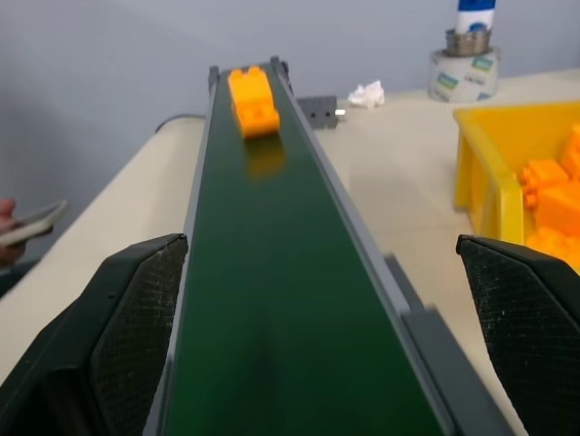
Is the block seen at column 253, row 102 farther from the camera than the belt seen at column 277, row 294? yes
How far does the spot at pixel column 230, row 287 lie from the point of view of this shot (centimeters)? It's 16.5cm away.
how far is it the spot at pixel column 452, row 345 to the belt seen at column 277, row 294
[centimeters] Best guess: 6.5cm.
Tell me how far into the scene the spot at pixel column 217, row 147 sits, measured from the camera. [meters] Estimated at 0.310m.
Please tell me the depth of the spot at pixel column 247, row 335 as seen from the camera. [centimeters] 14.2cm.
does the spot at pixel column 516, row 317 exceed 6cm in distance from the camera yes
